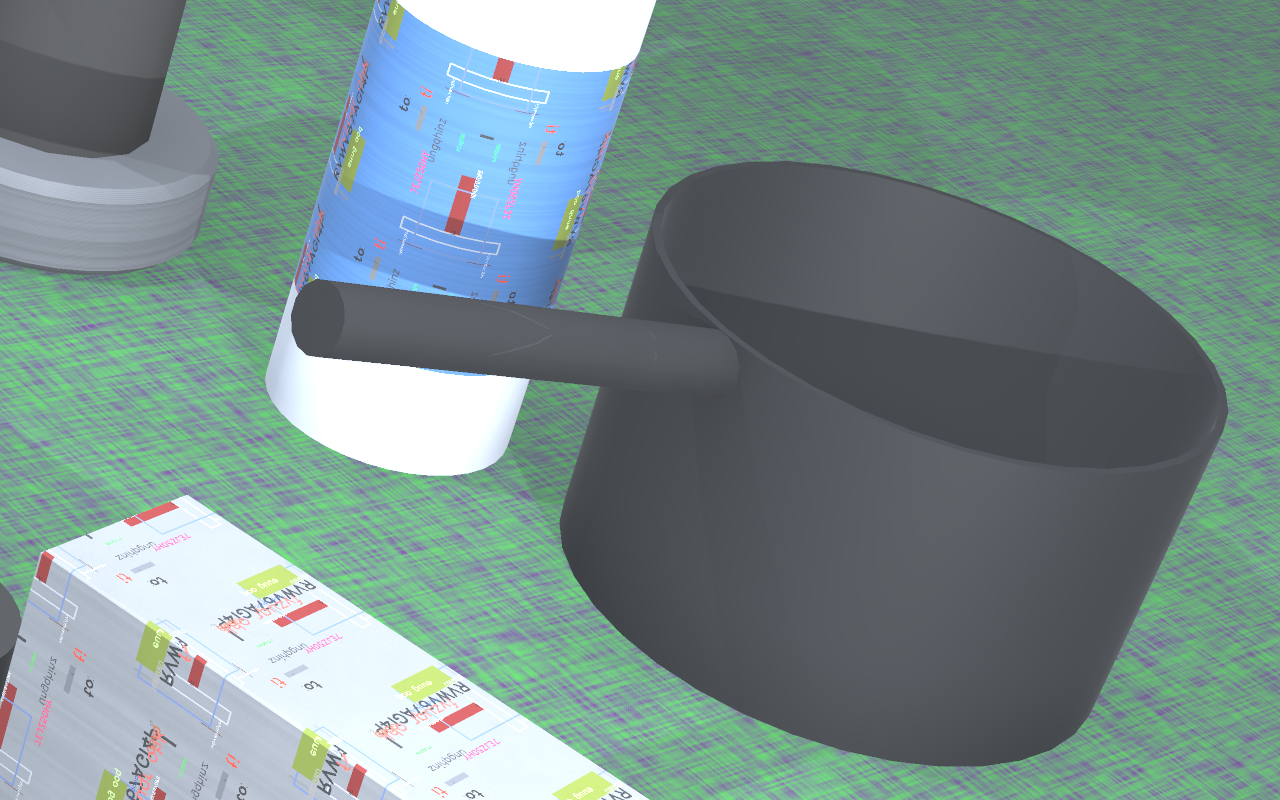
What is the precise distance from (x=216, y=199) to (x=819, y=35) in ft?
1.449

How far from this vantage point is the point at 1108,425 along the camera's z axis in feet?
4.122

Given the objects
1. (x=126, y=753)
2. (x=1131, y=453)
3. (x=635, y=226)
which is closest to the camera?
(x=126, y=753)

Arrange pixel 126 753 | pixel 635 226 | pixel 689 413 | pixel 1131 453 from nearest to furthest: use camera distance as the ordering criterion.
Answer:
pixel 126 753, pixel 689 413, pixel 1131 453, pixel 635 226

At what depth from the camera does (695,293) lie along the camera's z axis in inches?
49.30

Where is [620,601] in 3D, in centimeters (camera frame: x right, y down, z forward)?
(-0.6, 6.5, 116.6)

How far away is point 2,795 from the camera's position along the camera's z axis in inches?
37.65

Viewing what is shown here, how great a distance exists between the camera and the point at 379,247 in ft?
3.879

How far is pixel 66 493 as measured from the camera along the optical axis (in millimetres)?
1138

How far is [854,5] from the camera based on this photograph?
176.1cm

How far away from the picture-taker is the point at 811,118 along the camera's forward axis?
5.292 feet

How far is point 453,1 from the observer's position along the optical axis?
114.3 centimetres

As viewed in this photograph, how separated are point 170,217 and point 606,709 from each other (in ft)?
0.894

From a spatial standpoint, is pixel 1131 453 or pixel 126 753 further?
pixel 1131 453

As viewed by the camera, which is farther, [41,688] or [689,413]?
[689,413]

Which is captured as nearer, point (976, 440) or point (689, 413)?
point (689, 413)

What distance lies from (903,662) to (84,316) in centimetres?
31.8

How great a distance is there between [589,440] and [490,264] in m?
0.068

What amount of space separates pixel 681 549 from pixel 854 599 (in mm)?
60

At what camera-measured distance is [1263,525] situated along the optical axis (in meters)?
1.387

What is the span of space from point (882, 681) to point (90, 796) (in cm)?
29.4

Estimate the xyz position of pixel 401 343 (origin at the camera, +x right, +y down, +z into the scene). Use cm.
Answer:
(-6.7, -1.6, 100.5)

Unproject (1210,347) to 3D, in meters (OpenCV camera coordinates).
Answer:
(0.242, -0.022, 1.524)
